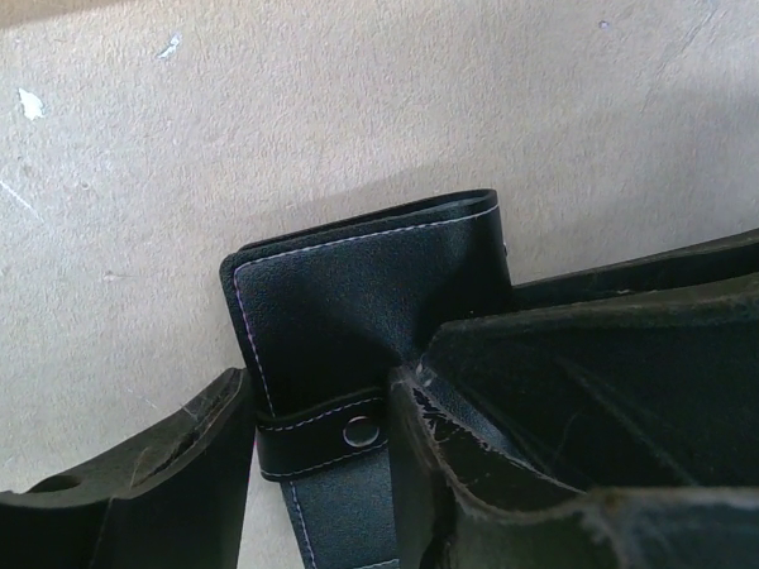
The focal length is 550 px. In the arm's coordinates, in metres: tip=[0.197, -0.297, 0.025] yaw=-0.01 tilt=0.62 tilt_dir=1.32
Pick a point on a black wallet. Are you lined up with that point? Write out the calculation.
Black wallet: pixel (343, 290)
Going straight down, the gripper lands at: (321, 380)
Gap right in the image ≈ 0.006 m
Gap up in the image ≈ 0.026 m
Image right, in the arm's axes = (cos(yaw), sin(yaw)) = (cos(-0.01), sin(-0.01)) = (1.000, -0.010)
Image up, in the arm's axes = (-sin(yaw), cos(yaw)) = (0.010, 1.000)
Move = gap right · image right + gap up · image up = 0.006 · (1.000, -0.010) + 0.026 · (0.010, 1.000) = (0.006, 0.026) m
New position = tip + move = (0.197, -0.297) + (0.006, 0.026) = (0.203, -0.271) m
Length of the move = √(0.006² + 0.026²) = 0.027 m
Lined up (within 0.02 m)? 0.027 ≥ 0.02, so no
